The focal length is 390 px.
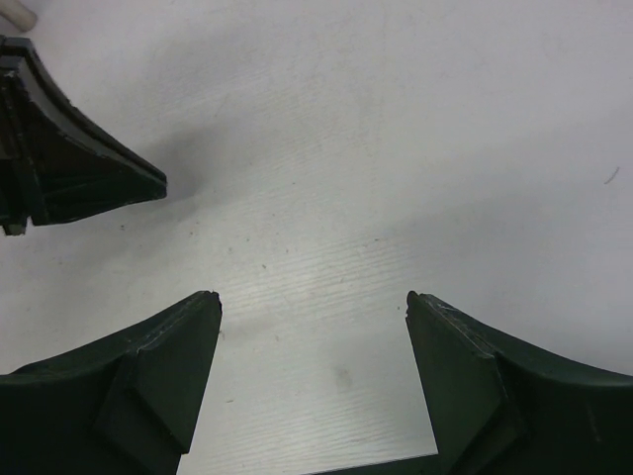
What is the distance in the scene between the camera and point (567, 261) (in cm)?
24.9

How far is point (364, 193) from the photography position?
0.290m

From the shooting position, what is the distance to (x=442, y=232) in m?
0.271

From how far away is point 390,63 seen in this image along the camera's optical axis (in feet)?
1.010

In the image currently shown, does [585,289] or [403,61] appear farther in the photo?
[403,61]

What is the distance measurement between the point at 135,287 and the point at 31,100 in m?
0.166

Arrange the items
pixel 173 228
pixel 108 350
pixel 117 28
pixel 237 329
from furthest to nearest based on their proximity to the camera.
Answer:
pixel 117 28, pixel 173 228, pixel 237 329, pixel 108 350

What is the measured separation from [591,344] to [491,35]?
0.230 meters

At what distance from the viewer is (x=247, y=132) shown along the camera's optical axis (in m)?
0.326

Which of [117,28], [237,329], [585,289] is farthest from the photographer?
[117,28]

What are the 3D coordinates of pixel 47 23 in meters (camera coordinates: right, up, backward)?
(-0.285, 0.228, -0.412)

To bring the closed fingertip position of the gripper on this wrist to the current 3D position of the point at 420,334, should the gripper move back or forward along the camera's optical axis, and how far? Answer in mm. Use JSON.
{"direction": "back", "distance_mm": 19}

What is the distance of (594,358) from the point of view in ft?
0.769

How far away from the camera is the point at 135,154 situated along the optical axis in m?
0.279

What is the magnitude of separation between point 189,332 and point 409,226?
0.197 metres

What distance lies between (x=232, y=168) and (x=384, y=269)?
14.9 centimetres

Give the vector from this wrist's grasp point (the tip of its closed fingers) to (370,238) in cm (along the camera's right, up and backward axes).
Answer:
(4.3, 1.7, -13.3)

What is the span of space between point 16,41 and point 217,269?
0.188m

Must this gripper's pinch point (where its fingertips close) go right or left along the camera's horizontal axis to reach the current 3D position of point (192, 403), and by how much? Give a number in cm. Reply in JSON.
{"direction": "left", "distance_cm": 3.4}

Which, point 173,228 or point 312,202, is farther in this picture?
point 173,228

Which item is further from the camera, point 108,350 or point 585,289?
point 585,289

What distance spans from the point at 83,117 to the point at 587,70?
1.137 ft

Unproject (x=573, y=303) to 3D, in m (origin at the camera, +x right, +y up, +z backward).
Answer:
(0.163, -0.042, -0.243)

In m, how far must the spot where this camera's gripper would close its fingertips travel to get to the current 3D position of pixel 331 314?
0.135

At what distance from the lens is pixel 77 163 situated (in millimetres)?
237

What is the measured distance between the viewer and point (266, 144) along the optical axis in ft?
1.046

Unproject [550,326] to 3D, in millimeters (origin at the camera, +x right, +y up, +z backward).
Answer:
(149, -57, -244)
